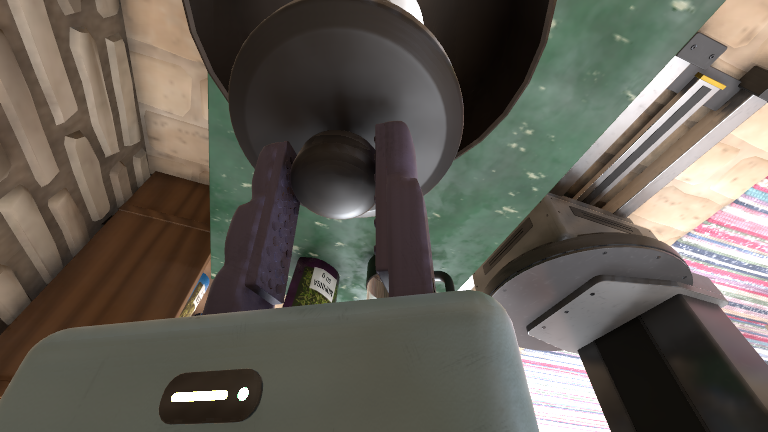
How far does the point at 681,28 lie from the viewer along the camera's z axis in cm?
32.8

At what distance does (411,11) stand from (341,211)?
199mm

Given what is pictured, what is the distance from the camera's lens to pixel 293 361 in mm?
56

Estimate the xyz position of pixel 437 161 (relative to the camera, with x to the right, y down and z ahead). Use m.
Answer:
(0.023, -0.024, 0.140)

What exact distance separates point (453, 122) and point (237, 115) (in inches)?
3.43

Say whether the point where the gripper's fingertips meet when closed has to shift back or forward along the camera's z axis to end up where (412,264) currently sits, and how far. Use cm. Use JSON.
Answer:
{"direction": "back", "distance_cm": 4.0}

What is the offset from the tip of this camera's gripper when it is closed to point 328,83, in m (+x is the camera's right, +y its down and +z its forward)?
(-0.018, -0.022, 0.002)

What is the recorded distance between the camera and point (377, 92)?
4.70 inches

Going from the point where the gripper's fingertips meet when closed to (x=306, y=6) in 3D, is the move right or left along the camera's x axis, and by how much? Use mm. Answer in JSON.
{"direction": "left", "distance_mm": 23}

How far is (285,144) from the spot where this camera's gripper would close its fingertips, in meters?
0.033

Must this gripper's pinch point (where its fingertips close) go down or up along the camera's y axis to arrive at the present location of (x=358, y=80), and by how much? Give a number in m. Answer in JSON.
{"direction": "up", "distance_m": 0.022}

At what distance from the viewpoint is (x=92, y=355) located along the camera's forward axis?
0.065 meters

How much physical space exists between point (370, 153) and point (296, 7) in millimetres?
54

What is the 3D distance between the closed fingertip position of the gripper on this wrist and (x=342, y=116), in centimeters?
2.1

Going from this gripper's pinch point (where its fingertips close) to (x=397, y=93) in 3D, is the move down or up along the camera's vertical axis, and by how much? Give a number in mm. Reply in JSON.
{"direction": "up", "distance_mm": 19}

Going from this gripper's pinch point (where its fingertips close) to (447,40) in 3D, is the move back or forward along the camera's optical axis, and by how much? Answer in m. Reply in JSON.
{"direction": "forward", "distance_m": 0.217}

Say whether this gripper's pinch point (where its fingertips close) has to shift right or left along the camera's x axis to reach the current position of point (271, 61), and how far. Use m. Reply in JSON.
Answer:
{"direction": "left", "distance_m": 0.038}

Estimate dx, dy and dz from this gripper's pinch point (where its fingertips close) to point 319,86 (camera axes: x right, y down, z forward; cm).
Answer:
(-2.2, -2.1, 0.3)

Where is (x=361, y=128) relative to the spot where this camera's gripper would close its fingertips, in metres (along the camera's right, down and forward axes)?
(-0.007, -0.008, 0.013)

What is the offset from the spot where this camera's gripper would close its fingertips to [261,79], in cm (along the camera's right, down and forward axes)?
(-4.3, -2.3, 0.2)
